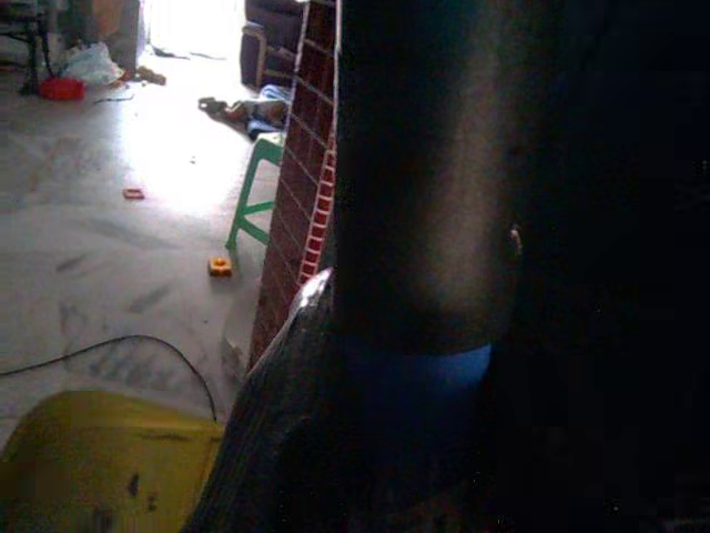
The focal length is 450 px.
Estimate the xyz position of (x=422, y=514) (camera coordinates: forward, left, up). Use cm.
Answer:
(6.3, -1.0, -3.6)

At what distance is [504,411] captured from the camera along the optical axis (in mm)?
64

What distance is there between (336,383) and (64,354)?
119.9 centimetres

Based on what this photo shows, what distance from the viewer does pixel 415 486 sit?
6.3 cm

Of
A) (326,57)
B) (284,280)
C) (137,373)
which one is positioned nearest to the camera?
(326,57)

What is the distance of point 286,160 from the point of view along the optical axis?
70.3 cm

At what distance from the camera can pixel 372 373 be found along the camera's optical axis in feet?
0.201

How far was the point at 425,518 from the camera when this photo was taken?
6.3 cm

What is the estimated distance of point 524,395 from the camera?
62 mm

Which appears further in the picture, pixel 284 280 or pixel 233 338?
pixel 233 338

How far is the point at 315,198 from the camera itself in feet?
2.014

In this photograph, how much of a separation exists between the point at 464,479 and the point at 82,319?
1.293m

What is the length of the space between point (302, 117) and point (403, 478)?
2.105ft

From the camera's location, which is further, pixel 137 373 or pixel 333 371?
pixel 137 373

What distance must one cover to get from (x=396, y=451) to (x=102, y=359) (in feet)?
3.833

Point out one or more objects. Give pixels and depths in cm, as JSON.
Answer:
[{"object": "upright blue-and-black broom handle", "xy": [416, 278], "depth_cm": 6.0}]

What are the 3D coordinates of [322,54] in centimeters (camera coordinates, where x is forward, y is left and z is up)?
(59.6, 4.1, 27.3)

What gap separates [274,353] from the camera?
68 millimetres
